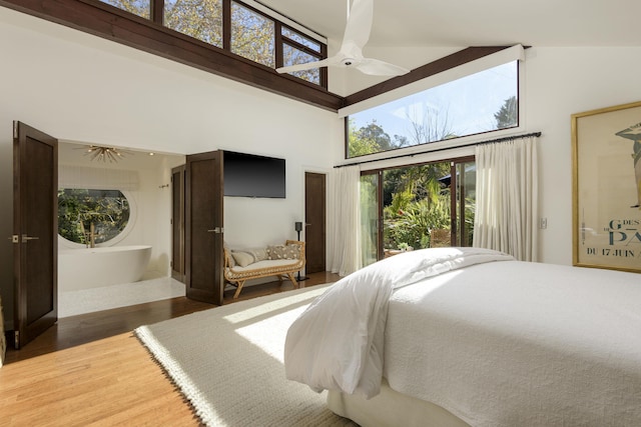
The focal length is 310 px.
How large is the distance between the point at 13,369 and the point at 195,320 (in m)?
1.35

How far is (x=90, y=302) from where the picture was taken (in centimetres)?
390

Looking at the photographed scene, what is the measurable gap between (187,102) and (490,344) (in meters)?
4.40

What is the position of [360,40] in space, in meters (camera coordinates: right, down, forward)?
(0.35, -1.52, 2.69)

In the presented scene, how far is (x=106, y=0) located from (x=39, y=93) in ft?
4.00

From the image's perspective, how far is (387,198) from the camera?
17.5 feet

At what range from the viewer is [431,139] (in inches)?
185

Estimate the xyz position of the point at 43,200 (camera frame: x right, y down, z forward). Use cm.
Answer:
(-272, -13, 302)

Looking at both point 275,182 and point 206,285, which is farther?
point 275,182

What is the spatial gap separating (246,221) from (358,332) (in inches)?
148

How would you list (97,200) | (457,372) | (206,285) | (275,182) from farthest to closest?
(97,200) → (275,182) → (206,285) → (457,372)

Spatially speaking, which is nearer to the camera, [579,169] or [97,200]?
[579,169]

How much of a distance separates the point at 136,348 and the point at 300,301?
1849 millimetres

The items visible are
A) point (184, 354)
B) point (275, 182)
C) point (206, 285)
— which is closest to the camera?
point (184, 354)

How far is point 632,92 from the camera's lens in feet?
9.86

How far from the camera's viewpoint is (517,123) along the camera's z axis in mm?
3777

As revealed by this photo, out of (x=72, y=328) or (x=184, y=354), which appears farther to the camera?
(x=72, y=328)

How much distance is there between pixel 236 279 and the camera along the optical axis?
4.12 metres

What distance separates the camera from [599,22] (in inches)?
102

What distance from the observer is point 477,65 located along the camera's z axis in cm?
403

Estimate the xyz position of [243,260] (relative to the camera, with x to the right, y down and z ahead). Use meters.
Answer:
(-1.08, 0.67, 4.34)

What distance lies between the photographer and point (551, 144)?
11.4ft

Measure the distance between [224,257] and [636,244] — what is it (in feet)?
14.7
